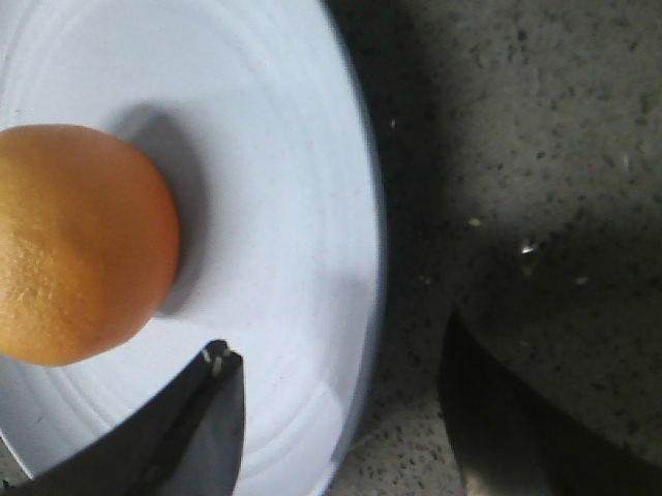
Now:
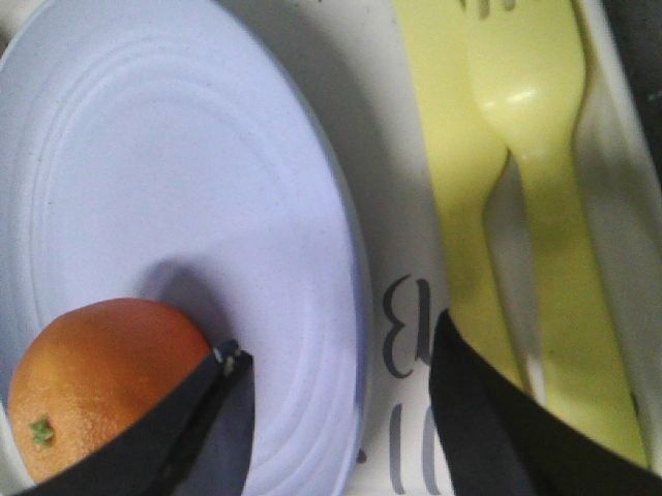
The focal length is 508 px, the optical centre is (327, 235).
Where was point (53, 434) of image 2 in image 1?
out of view
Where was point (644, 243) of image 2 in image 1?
out of view
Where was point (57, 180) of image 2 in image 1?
out of view
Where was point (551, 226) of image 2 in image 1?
out of view
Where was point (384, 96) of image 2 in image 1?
out of view
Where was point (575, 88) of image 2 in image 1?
out of view
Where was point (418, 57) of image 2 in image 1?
out of view
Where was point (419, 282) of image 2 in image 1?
out of view
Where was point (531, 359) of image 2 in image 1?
out of view
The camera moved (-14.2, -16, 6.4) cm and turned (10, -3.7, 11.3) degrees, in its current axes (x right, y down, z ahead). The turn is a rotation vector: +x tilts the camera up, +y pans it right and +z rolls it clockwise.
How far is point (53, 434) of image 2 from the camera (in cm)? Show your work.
Match in image 1: out of view, so can't triangulate
Estimated depth ≈ 15.7 cm
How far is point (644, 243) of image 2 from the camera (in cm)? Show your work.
Match in image 1: out of view, so can't triangulate
Estimated depth ≈ 11.7 cm
